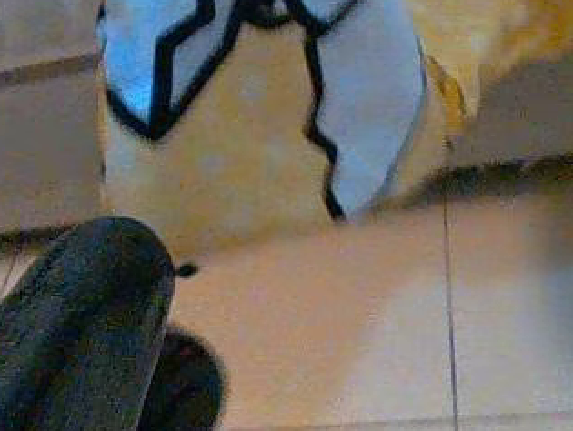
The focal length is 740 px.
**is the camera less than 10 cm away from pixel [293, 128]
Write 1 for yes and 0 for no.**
0

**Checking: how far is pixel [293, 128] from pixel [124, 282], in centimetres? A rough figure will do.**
19 cm.

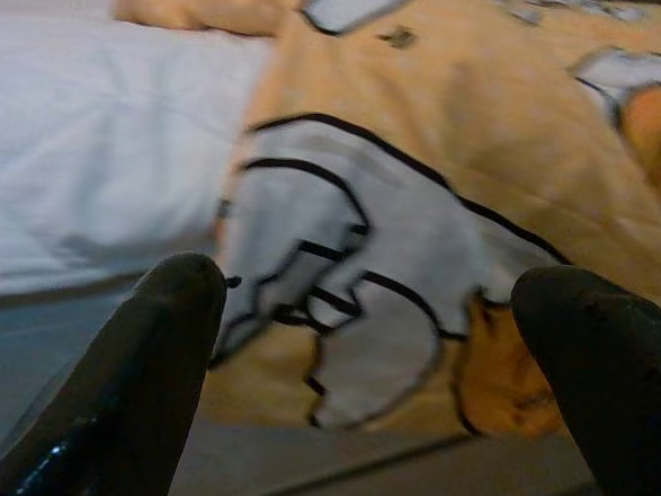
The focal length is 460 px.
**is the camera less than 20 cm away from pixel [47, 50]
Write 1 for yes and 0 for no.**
0

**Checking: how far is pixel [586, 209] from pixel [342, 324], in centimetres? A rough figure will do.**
17 cm.

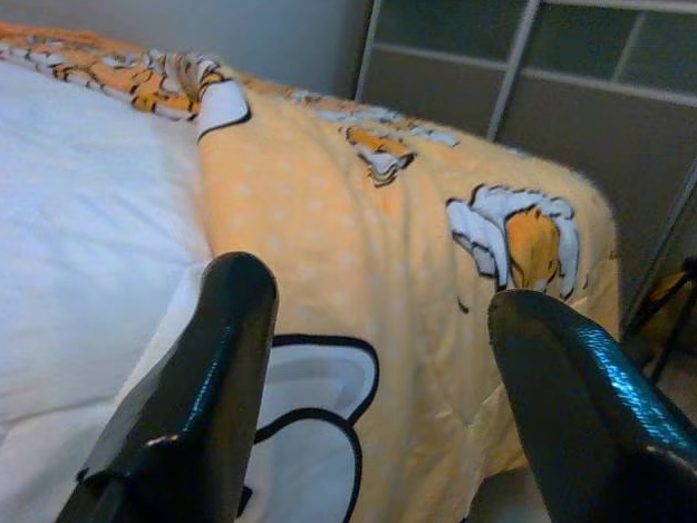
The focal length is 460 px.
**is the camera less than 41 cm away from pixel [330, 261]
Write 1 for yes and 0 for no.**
1

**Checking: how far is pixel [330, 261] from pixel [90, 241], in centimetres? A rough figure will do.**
14 cm.

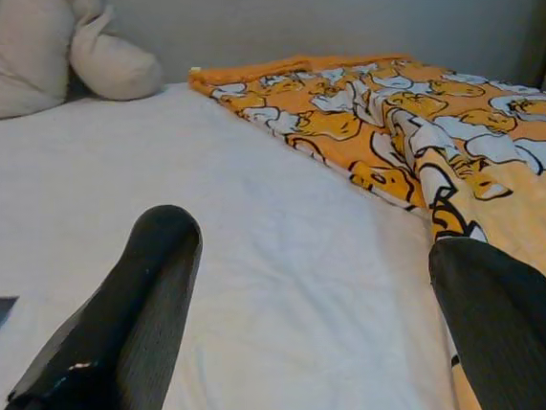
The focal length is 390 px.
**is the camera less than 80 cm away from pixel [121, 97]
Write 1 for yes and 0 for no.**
0

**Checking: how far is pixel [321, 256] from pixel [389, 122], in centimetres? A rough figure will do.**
34 cm.

